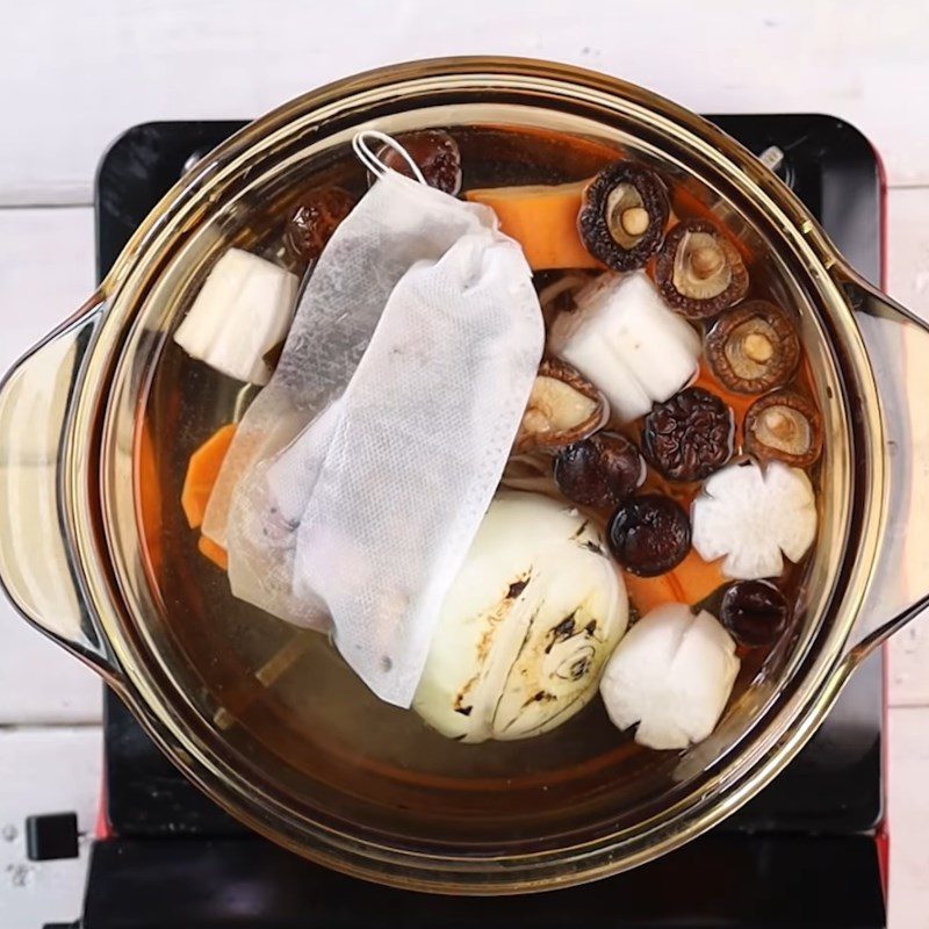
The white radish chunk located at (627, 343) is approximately 4.7cm in width.
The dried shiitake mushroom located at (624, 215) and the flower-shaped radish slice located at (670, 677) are 15.7cm apart.
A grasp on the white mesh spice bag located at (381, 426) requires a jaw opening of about 8.5cm.
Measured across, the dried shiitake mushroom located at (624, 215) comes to 2.9cm.
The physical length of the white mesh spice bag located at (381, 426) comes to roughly 15.8cm.
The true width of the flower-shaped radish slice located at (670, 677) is 5.0cm.
